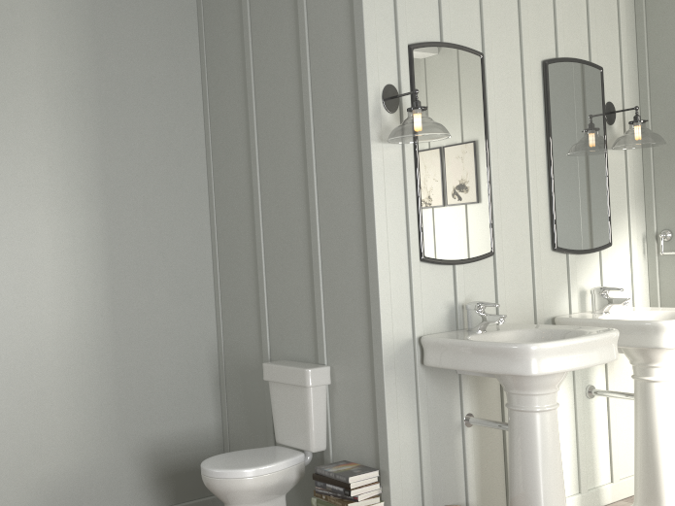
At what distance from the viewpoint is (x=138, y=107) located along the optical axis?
390 cm

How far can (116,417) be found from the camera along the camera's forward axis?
12.4ft

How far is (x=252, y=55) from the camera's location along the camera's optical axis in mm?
3793

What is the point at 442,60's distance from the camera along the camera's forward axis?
11.4ft

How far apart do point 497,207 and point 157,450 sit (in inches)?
73.8

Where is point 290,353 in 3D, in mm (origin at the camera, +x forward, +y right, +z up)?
(3688, -202, -431)

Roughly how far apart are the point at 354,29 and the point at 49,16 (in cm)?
138

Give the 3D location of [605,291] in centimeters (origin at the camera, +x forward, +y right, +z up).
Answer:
(393, 118, -17)

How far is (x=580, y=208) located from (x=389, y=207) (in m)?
1.14

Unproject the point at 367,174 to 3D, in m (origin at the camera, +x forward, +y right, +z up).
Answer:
(3.24, 0.11, 0.29)

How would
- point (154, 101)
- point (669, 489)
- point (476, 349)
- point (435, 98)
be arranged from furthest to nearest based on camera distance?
1. point (154, 101)
2. point (669, 489)
3. point (435, 98)
4. point (476, 349)

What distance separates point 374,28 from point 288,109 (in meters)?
0.55

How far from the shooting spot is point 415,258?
132 inches

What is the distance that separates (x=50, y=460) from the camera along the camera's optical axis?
3580 millimetres

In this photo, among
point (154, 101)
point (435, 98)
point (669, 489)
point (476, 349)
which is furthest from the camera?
point (154, 101)

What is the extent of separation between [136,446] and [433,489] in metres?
1.37

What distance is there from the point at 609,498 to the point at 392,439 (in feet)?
4.60

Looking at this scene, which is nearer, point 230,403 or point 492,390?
point 492,390

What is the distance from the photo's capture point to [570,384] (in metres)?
3.95

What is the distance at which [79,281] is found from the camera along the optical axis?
3.69 metres

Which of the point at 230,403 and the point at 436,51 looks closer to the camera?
the point at 436,51

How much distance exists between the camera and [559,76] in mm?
3935
